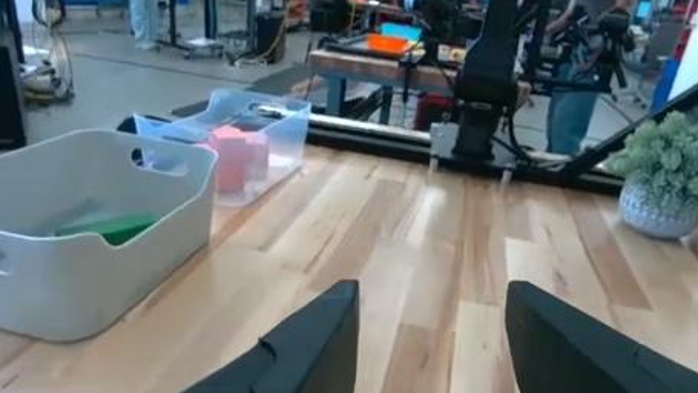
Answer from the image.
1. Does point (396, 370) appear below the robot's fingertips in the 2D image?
yes
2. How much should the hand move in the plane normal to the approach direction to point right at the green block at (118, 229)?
23.4 centimetres left / 8.8 centimetres down
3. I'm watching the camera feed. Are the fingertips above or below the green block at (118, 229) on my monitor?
below
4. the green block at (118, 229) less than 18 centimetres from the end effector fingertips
no
